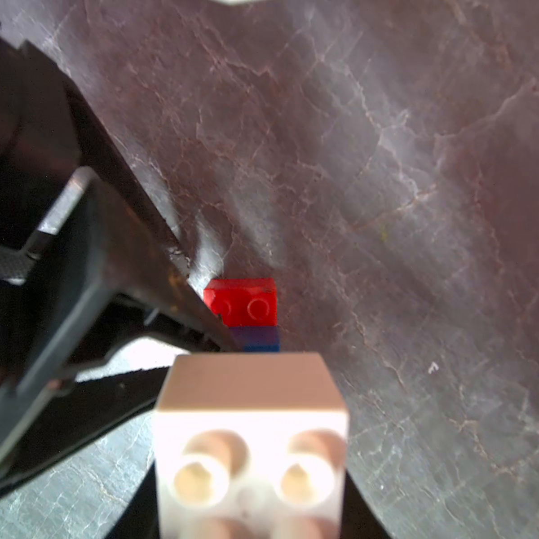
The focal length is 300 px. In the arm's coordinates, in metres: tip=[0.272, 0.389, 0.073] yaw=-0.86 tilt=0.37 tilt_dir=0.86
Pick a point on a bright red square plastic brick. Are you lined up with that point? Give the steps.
Bright red square plastic brick: at (243, 300)
Going straight down, the gripper lands at: (248, 358)
Error right in the picture ≈ -0.002 m
Error up in the picture ≈ 0.033 m
Picture right, in the arm's axes = (cos(yaw), sin(yaw)) = (cos(-0.86), sin(-0.86)) = (0.652, -0.758)
Picture up, in the arm's axes = (-sin(yaw), cos(yaw)) = (0.758, 0.652)
Move = error right × picture right + error up × picture up = -0.002 × (0.652, -0.758) + 0.033 × (0.758, 0.652) = (0.024, 0.023) m
New position = tip + move = (0.272, 0.389) + (0.024, 0.023) = (0.296, 0.412) m
Length of the move = √(0.024² + 0.023²) = 0.033 m
Lined up (within 0.02 m)? 0.033 ≥ 0.02, so no
